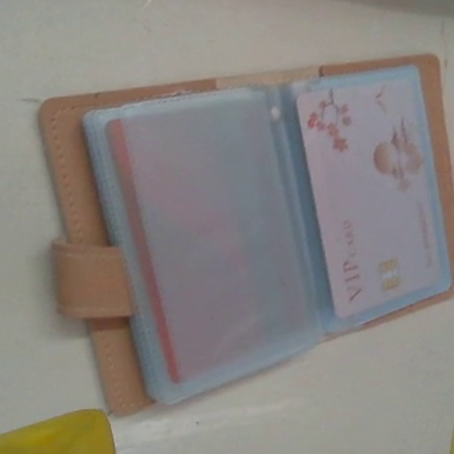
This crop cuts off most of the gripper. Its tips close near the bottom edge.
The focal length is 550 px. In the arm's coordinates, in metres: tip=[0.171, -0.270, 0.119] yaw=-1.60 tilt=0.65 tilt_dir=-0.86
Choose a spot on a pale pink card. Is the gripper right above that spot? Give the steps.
Pale pink card: at (373, 205)
Spot straight below the gripper: (137, 336)
Gap right in the image ≈ 0.094 m
Gap up in the image ≈ 0.042 m
Image right, in the arm's axes = (cos(yaw), sin(yaw)) = (cos(-1.60), sin(-1.60)) = (-0.029, -1.000)
Image up, in the arm's axes = (-sin(yaw), cos(yaw)) = (1.000, -0.029)
Move = gap right × image right + gap up × image up = 0.094 × (-0.029, -1.000) + 0.042 × (1.000, -0.029) = (0.039, -0.095) m
Goal = tip + move = (0.171, -0.270) + (0.039, -0.095) = (0.210, -0.365) m
Distance to move = √(0.039² + (-0.095)²) = 0.103 m
Lined up (within 0.02 m)? 0.103 ≥ 0.02, so no
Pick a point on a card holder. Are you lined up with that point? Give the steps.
Card holder: at (203, 247)
Spot straight below the gripper: (137, 336)
Gap right in the image ≈ 0.023 m
Gap up in the image ≈ 0.028 m
Image right, in the arm's axes = (cos(yaw), sin(yaw)) = (cos(-1.60), sin(-1.60)) = (-0.029, -1.000)
Image up, in the arm's axes = (-sin(yaw), cos(yaw)) = (1.000, -0.029)
Move = gap right × image right + gap up × image up = 0.023 × (-0.029, -1.000) + 0.028 × (1.000, -0.029) = (0.027, -0.024) m
Goal = tip + move = (0.171, -0.270) + (0.027, -0.024) = (0.198, -0.294) m
Distance to move = √(0.027² + (-0.024)²) = 0.036 m
Lined up (within 0.02 m)? 0.036 ≥ 0.02, so no
